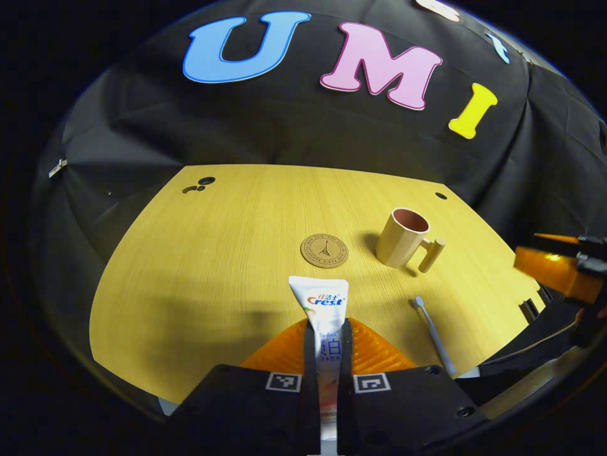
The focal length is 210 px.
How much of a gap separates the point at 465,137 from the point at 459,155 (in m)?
0.095

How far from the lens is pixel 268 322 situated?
24.6 centimetres

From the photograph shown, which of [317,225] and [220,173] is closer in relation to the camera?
[317,225]

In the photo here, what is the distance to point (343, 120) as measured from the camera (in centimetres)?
52.4

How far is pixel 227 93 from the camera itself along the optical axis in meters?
0.414

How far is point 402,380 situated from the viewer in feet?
0.167

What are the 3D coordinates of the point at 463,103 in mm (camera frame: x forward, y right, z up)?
(419, 545, 528)

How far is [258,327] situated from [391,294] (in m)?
0.218

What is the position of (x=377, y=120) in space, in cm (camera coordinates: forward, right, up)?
(51.8, 21.7, 38.6)

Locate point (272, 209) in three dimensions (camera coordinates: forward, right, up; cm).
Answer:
(46.0, -7.1, 4.7)

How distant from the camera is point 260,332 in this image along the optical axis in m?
0.232

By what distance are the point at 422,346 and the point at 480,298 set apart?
205mm

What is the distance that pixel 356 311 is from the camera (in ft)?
0.888

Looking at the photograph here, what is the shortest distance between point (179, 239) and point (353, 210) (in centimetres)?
40.3

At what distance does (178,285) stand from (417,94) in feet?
2.687

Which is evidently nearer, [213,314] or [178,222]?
[213,314]

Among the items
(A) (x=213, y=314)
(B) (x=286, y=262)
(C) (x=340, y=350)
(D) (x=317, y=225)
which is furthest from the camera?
(D) (x=317, y=225)

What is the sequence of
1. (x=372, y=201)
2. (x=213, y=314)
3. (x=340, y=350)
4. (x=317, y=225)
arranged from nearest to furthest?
(x=340, y=350), (x=213, y=314), (x=317, y=225), (x=372, y=201)

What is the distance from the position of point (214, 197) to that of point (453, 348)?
2.039ft

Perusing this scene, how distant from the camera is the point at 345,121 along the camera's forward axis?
526 millimetres

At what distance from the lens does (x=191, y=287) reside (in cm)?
27.1

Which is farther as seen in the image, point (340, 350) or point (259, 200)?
point (259, 200)

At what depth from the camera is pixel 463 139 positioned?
53.4 centimetres
